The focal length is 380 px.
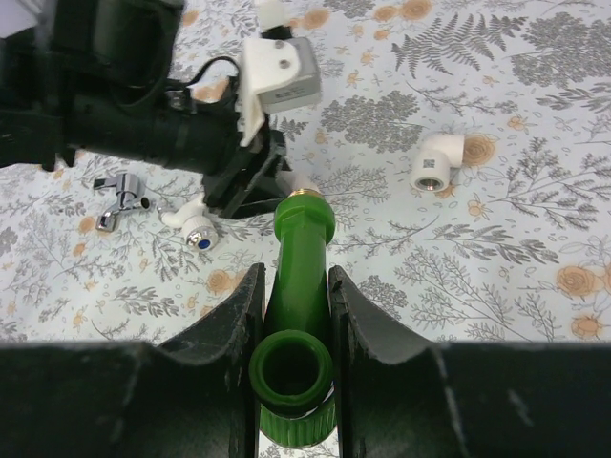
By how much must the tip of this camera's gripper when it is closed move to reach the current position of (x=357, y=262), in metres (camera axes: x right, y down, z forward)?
(0.058, 0.017, 0.245)

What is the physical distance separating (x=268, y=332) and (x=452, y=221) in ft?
1.02

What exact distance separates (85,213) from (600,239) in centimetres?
64.3

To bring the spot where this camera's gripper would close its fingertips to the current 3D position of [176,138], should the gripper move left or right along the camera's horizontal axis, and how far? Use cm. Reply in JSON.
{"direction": "left", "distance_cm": 8.9}

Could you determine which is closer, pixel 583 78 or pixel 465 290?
pixel 465 290

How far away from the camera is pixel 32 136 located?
214 millimetres

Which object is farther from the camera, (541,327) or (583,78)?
(583,78)

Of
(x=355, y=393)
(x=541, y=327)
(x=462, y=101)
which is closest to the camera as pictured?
(x=355, y=393)

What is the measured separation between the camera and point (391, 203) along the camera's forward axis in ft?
1.33

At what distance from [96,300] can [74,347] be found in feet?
1.74

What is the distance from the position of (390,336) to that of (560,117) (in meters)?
0.41

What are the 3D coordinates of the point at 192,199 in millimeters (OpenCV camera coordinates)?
(-142, -39, 476)

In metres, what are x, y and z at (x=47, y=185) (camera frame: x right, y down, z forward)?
(-0.432, -0.075, 0.624)

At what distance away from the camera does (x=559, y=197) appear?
1.156 ft

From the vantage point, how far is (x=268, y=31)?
0.813 ft

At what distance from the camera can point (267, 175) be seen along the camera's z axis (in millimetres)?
298

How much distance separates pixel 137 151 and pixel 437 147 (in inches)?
10.93

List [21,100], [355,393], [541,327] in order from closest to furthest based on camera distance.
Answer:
[355,393] → [21,100] → [541,327]

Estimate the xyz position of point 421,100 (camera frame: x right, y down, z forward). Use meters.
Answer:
(0.140, -0.154, 0.443)

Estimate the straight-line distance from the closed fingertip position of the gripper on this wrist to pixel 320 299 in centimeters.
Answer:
2.9

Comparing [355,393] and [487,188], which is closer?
[355,393]

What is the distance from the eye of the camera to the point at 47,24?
0.679ft

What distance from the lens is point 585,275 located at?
32.1cm

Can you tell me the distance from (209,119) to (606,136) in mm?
373

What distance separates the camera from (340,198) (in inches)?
16.92

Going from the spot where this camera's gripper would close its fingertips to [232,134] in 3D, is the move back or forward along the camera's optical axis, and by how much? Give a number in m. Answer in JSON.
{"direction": "forward", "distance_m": 0.134}

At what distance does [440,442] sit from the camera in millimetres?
39
